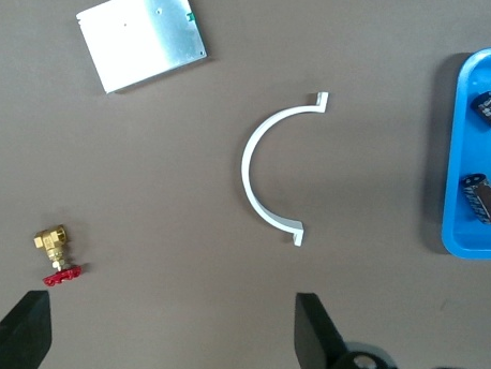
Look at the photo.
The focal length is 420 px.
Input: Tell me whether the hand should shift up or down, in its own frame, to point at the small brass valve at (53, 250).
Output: down
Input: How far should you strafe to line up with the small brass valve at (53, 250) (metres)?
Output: 0.185 left
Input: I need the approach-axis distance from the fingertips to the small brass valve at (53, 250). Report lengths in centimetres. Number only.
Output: 38.3
